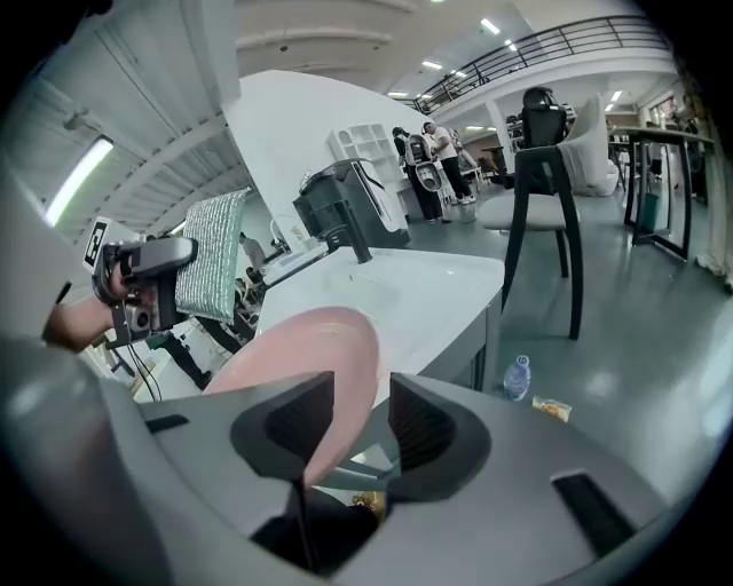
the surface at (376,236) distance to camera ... 161.6 centimetres.
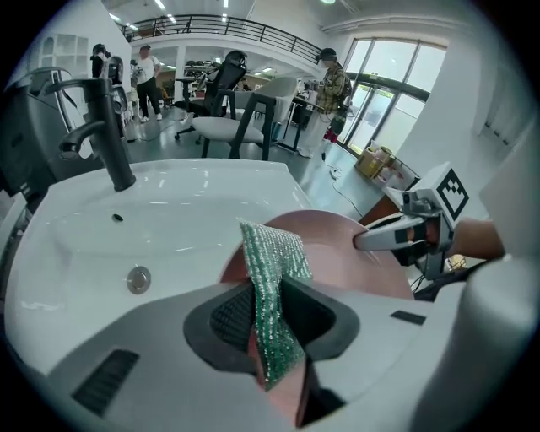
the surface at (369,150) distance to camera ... 233.4 centimetres.
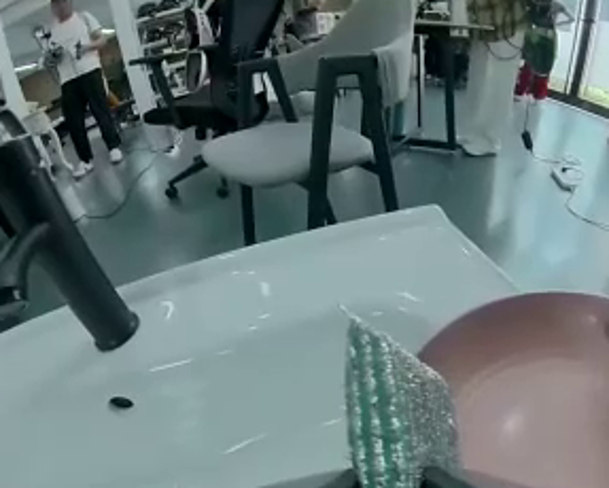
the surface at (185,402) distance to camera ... 22.0 centimetres.
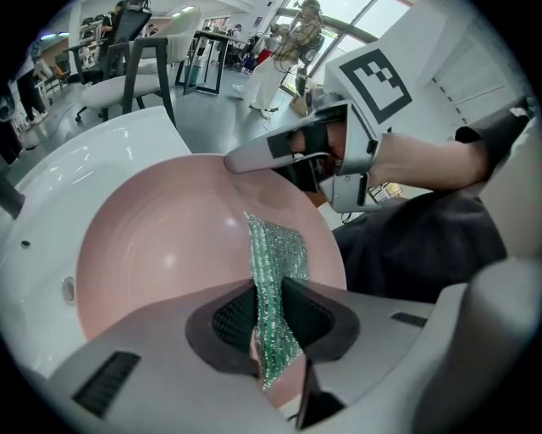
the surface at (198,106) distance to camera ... 101.3 centimetres.
